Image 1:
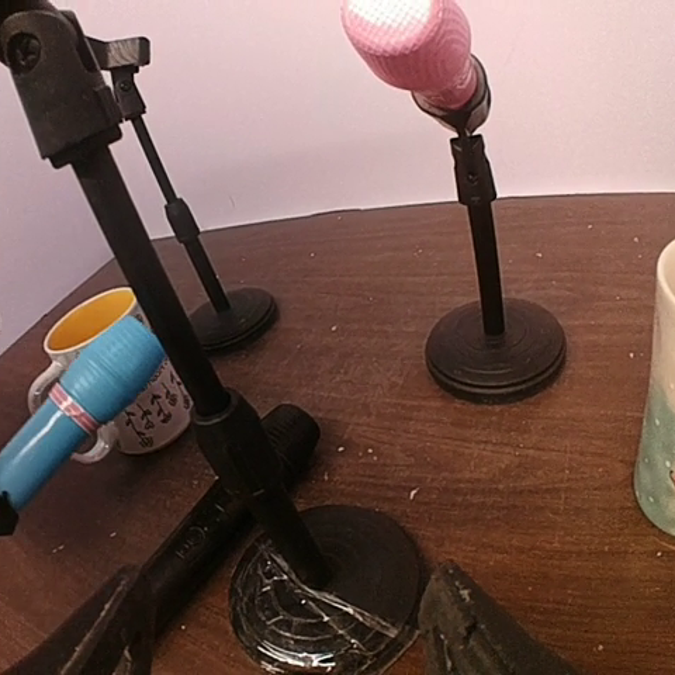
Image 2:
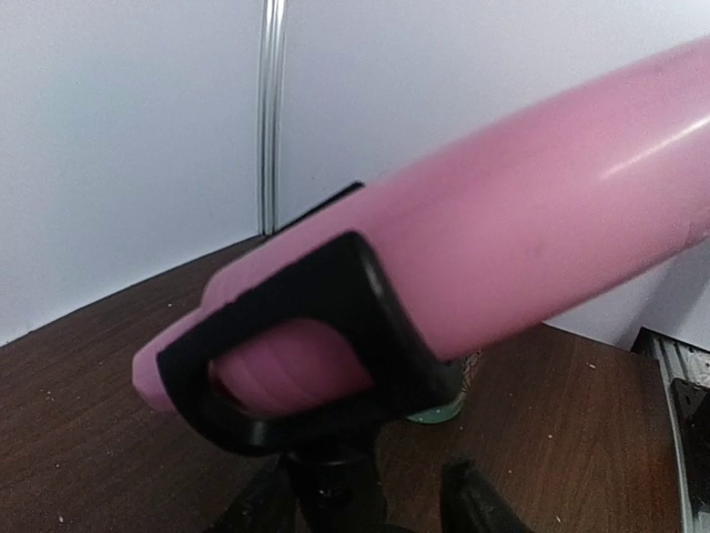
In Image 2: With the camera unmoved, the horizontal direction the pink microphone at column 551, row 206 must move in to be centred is left.
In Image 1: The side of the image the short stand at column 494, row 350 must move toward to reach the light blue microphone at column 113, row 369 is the left.
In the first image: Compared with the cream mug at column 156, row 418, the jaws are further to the right in the image.
